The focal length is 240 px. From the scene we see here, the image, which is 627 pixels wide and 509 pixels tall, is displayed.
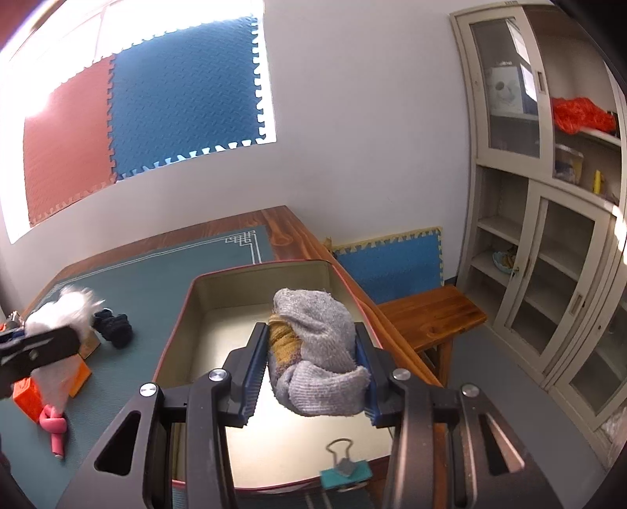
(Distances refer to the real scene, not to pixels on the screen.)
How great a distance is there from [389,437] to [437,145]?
1.094 metres

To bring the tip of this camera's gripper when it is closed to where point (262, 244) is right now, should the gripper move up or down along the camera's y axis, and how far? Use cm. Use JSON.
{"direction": "up", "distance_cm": 8.5}

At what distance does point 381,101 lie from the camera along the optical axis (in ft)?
2.345

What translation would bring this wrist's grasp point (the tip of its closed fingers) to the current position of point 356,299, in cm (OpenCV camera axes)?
(4.4, -0.6, 9.5)

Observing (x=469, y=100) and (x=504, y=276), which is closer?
(x=469, y=100)

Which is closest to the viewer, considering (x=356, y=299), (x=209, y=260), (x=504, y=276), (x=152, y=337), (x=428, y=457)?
(x=428, y=457)

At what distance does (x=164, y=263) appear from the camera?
487 millimetres

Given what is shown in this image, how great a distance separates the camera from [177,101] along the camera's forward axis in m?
0.566

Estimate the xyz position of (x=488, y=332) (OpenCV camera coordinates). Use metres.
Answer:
(1.015, 0.369, 1.049)

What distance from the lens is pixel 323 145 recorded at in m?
0.749

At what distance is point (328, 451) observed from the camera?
0.144m

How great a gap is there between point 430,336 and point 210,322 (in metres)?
0.589

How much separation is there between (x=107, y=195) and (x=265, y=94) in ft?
2.132

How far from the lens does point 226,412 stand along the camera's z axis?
0.064 m

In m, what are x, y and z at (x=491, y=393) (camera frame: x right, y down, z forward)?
(0.849, 0.586, 0.761)

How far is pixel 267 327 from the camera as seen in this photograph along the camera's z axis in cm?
11.1

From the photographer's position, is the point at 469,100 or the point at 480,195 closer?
the point at 469,100

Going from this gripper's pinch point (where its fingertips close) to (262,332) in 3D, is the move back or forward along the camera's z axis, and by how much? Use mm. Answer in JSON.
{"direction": "back", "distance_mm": 21}

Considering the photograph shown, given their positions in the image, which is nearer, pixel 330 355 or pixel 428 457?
pixel 428 457

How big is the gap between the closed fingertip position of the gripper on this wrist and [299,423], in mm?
101

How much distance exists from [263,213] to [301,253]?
350 mm

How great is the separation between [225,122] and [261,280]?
62.9cm

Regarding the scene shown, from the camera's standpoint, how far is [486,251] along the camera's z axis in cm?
120.6

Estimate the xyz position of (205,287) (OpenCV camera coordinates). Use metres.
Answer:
(-0.131, 0.025, 0.289)

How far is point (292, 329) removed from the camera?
0.333 ft

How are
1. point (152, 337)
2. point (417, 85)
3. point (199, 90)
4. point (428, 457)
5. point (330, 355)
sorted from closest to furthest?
point (428, 457)
point (330, 355)
point (152, 337)
point (199, 90)
point (417, 85)

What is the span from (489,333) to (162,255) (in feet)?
5.022
